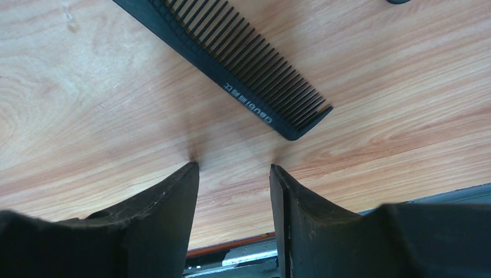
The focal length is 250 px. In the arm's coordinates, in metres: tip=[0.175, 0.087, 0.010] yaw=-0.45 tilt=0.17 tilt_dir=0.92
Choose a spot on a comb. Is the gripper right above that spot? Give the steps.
Comb: at (200, 26)
Where the gripper would land: (233, 166)
Error right in the image ≈ -0.010 m
Error up in the image ≈ 0.082 m
Image right, in the arm's axes = (cos(yaw), sin(yaw)) = (cos(-0.45), sin(-0.45)) = (0.900, -0.435)
Image up, in the arm's axes = (-sin(yaw), cos(yaw)) = (0.435, 0.900)
Move = error right × image right + error up × image up = -0.010 × (0.900, -0.435) + 0.082 × (0.435, 0.900) = (0.027, 0.078) m
New position = tip + move = (0.175, 0.087) + (0.027, 0.078) = (0.202, 0.165) m
Distance to move = √(0.027² + 0.078²) = 0.083 m
Lined up (within 0.02 m)? 0.083 ≥ 0.02, so no
